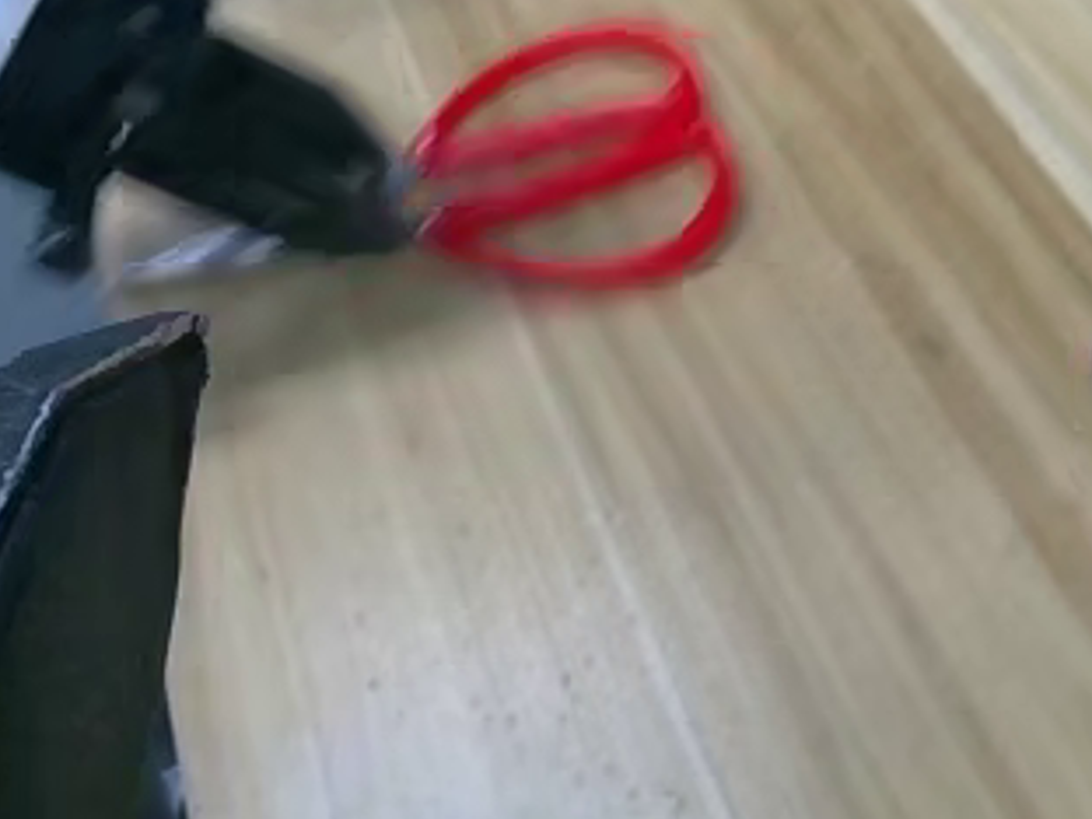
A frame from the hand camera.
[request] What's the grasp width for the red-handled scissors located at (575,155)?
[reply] 7.5 cm
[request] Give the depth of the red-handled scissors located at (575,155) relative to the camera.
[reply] 35.0 cm
